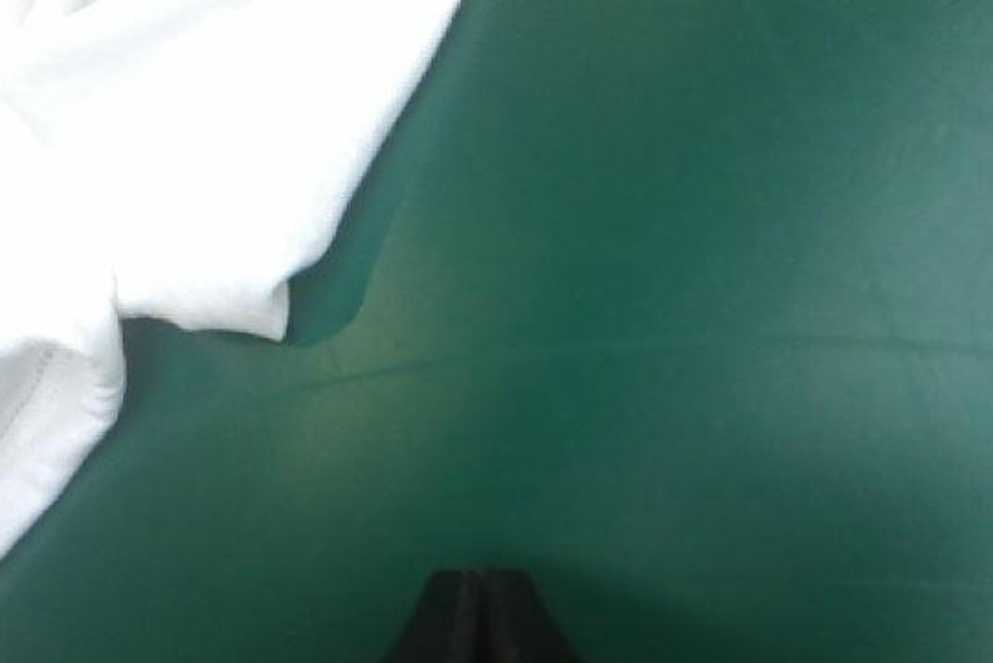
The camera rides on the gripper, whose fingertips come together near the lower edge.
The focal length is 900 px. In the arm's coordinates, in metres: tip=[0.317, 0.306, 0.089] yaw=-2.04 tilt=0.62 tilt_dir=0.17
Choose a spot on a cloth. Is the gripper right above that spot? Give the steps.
Cloth: pixel (101, 160)
Going straight down, the gripper lands at: (486, 634)
Offset right in the image: about -0.071 m
Offset up in the image: about 0.076 m
Image right, in the arm's axes = (cos(yaw), sin(yaw)) = (cos(-2.04), sin(-2.04)) = (-0.452, -0.892)
Image up, in the arm's axes = (-sin(yaw), cos(yaw)) = (0.892, -0.452)
Move = offset right * image right + offset up * image up = -0.071 * (-0.452, -0.892) + 0.076 * (0.892, -0.452) = (0.100, 0.029) m
Goal = tip + move = (0.317, 0.306) + (0.100, 0.029) = (0.417, 0.335) m
Distance to move = sqrt(0.100^2 + 0.029^2) = 0.104 m
Lined up (within 0.02 m)? 0.104 >= 0.02, so no
